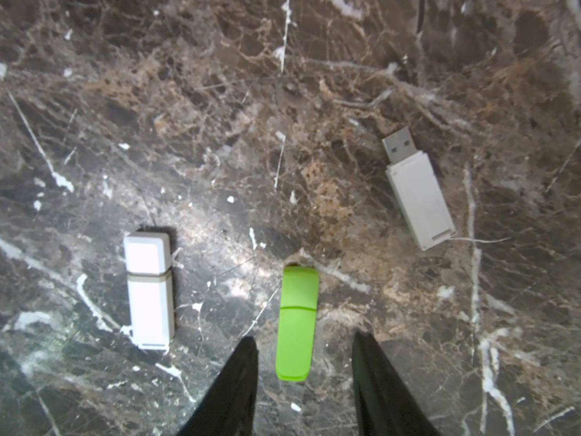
[request] Estimate the width of the open drive @ x=419, y=196: is it above 40 millimetres? Write 1 for yes and 0 for no.
[reply] 0
[request] Compared with 33 millimetres, is the capped drive @ x=149, y=291 narrower? Write 1 for yes and 0 for no.
[reply] 1
[request] Can you tell me if the capped drive @ x=149, y=291 is right or left of the open drive @ x=419, y=196 in this shot?
[reply] left
